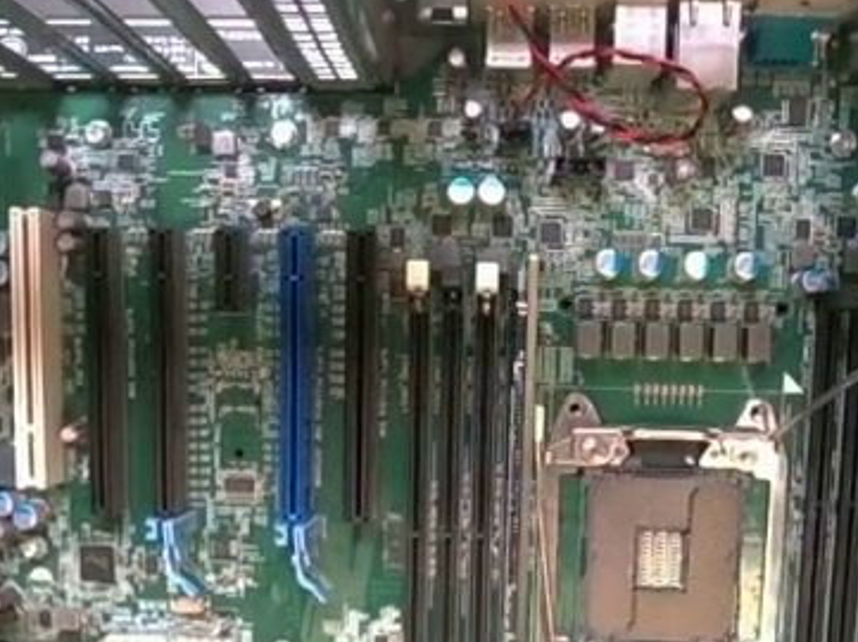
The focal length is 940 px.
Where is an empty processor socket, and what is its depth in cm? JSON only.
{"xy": [654, 562], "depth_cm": 29.6}
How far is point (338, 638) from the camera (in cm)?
30.5
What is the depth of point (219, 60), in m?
0.261
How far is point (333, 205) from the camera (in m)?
0.290
